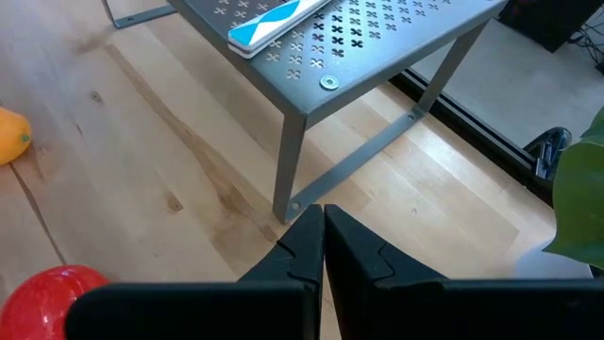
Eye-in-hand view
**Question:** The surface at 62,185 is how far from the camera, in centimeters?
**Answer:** Roughly 24.6 centimeters.

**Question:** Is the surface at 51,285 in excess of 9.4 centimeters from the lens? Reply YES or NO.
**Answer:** YES.

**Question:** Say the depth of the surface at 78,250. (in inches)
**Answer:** I'd say 8.7 inches.

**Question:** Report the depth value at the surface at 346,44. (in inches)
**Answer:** That's 6.8 inches.

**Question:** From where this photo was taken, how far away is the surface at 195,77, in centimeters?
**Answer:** Its depth is about 33.1 centimeters.

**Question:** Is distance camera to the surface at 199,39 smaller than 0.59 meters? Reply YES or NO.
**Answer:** YES.

